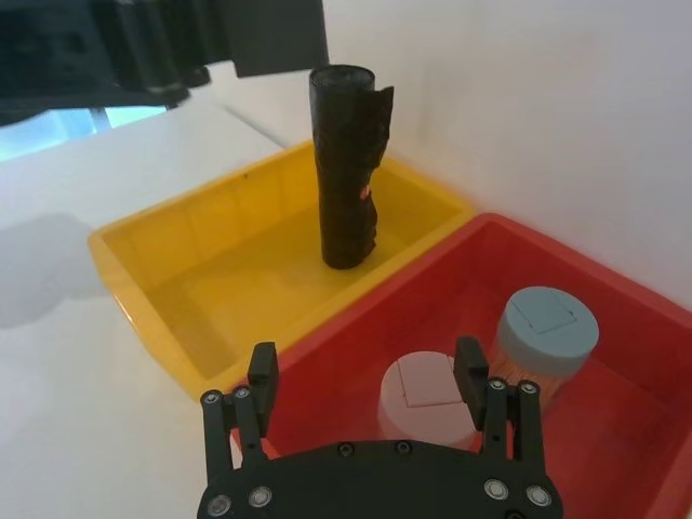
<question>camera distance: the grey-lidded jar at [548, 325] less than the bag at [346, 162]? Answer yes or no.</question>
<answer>Yes.</answer>
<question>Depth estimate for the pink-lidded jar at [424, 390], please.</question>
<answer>The camera is separated from the pink-lidded jar at [424, 390] by 204 millimetres.</answer>
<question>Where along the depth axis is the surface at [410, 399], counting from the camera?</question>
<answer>The surface at [410, 399] has a depth from the camera of 201 millimetres.</answer>
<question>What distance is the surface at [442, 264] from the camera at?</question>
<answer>The camera sees the surface at [442, 264] at a depth of 298 millimetres.</answer>
